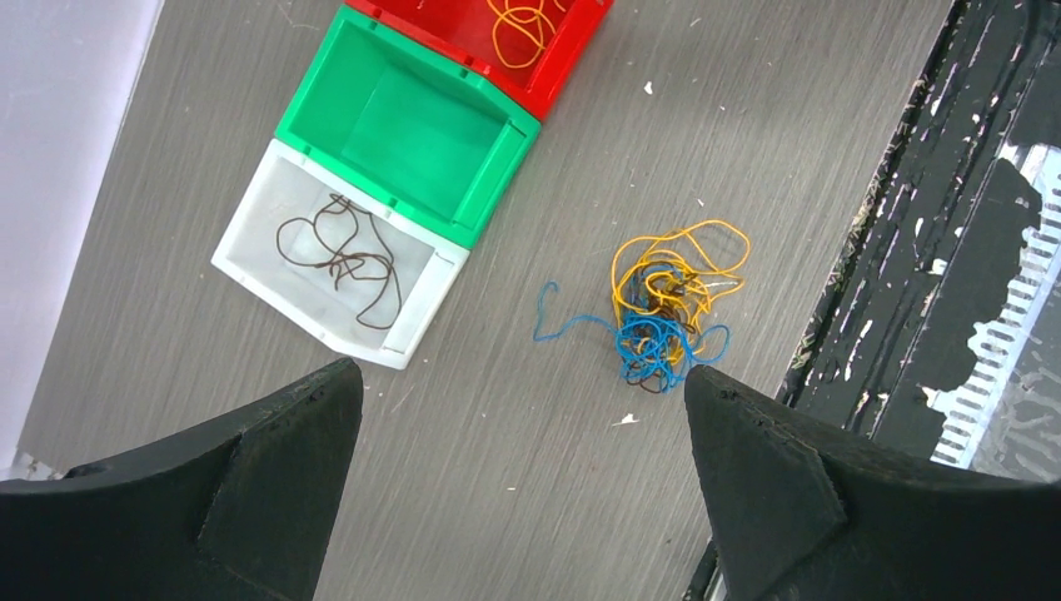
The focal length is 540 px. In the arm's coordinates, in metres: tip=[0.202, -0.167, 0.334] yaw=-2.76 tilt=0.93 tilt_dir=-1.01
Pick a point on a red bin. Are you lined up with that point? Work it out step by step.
Red bin: pixel (517, 40)
Spot straight below the gripper: (612, 339)
Error right in the image ≈ -0.082 m
Error up in the image ≈ 0.262 m
Image right, in the arm's axes = (cos(yaw), sin(yaw)) = (cos(-2.76), sin(-2.76)) = (-0.928, -0.372)
Image up, in the arm's axes = (-sin(yaw), cos(yaw)) = (0.372, -0.928)
Move = error right * image right + error up * image up = -0.082 * (-0.928, -0.372) + 0.262 * (0.372, -0.928) = (0.174, -0.213) m
Goal = tip + move = (0.202, -0.167) + (0.174, -0.213) = (0.376, -0.380) m
Distance to move = sqrt(0.174^2 + (-0.213)^2) = 0.275 m
Lined up (within 0.02 m)? 0.275 >= 0.02, so no
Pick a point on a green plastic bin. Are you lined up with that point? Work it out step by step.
Green plastic bin: pixel (399, 119)
Spot straight below the gripper: (612, 339)
Error right in the image ≈ -0.195 m
Error up in the image ≈ 0.202 m
Image right, in the arm's axes = (cos(yaw), sin(yaw)) = (cos(-2.76), sin(-2.76)) = (-0.928, -0.372)
Image up, in the arm's axes = (-sin(yaw), cos(yaw)) = (0.372, -0.928)
Move = error right * image right + error up * image up = -0.195 * (-0.928, -0.372) + 0.202 * (0.372, -0.928) = (0.256, -0.115) m
Goal = tip + move = (0.202, -0.167) + (0.256, -0.115) = (0.458, -0.282) m
Distance to move = sqrt(0.256^2 + (-0.115)^2) = 0.281 m
Lined up (within 0.02 m)? 0.281 >= 0.02, so no
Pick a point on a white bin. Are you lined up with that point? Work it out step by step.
White bin: pixel (293, 184)
Spot straight below the gripper: (612, 339)
Error right in the image ≈ -0.273 m
Error up in the image ≈ 0.134 m
Image right, in the arm's axes = (cos(yaw), sin(yaw)) = (cos(-2.76), sin(-2.76)) = (-0.928, -0.372)
Image up, in the arm's axes = (-sin(yaw), cos(yaw)) = (0.372, -0.928)
Move = error right * image right + error up * image up = -0.273 * (-0.928, -0.372) + 0.134 * (0.372, -0.928) = (0.303, -0.023) m
Goal = tip + move = (0.202, -0.167) + (0.303, -0.023) = (0.505, -0.190) m
Distance to move = sqrt(0.303^2 + (-0.023)^2) = 0.304 m
Lined up (within 0.02 m)? 0.304 >= 0.02, so no
